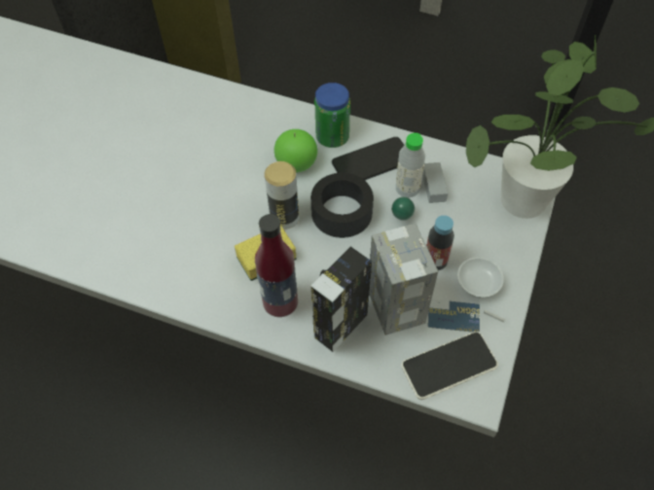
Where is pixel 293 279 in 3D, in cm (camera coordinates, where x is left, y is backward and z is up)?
(5.2, -105.9, -5.4)

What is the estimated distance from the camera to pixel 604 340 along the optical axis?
1959 millimetres

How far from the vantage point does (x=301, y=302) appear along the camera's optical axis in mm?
1144

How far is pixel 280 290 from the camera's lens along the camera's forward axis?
1.055 metres

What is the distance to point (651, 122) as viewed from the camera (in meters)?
1.024

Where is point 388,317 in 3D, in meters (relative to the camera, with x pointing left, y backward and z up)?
(-0.097, -1.055, -0.113)

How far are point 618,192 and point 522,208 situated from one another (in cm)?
123.8

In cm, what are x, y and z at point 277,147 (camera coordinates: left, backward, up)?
(9.0, -125.4, 18.1)

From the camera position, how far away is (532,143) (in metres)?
1.190

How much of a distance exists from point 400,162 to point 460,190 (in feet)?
0.488

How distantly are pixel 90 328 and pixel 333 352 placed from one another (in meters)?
1.151

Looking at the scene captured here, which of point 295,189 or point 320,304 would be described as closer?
point 320,304

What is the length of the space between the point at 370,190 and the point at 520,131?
138.7 centimetres

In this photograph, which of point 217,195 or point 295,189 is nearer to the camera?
point 295,189

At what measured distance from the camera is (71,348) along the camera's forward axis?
1970 millimetres

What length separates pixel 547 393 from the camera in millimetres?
1874

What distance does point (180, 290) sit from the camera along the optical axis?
1.160 m

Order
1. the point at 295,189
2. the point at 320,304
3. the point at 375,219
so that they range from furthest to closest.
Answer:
the point at 375,219 > the point at 295,189 > the point at 320,304

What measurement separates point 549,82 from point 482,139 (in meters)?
0.165

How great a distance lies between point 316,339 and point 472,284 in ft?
0.936

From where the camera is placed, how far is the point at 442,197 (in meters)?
1.245

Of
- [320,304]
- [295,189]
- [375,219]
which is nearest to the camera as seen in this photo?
[320,304]
